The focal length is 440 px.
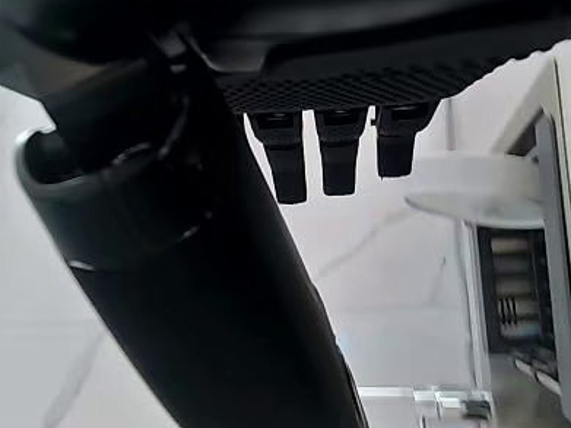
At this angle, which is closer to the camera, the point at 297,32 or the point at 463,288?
the point at 297,32

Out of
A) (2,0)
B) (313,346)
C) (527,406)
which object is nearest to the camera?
(2,0)

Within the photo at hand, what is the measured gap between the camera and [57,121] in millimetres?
55

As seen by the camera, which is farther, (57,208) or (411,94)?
(411,94)

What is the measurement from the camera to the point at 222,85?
64mm

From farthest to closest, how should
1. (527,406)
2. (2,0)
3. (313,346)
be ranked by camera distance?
(527,406)
(313,346)
(2,0)

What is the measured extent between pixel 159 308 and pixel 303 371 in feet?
0.083

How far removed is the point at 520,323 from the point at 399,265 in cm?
21.3

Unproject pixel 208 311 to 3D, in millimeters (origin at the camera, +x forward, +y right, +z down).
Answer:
(63, -11, 14)

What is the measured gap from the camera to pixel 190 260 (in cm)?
6.0

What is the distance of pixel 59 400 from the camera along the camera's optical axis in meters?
0.795

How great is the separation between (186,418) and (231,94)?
0.053 m

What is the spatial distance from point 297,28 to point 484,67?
3.3 centimetres

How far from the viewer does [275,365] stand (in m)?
0.068

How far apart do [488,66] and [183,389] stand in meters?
0.068

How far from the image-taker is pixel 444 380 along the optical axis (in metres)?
0.660

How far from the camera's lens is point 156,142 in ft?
0.182

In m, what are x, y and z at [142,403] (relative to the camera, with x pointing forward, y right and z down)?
(0.759, -0.254, 0.336)

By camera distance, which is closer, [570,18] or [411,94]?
[570,18]

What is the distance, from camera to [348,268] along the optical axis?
72.6cm

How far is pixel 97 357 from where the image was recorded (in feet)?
2.598

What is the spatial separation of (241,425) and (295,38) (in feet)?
0.193

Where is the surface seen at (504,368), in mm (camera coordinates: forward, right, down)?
(527, 271, 191)
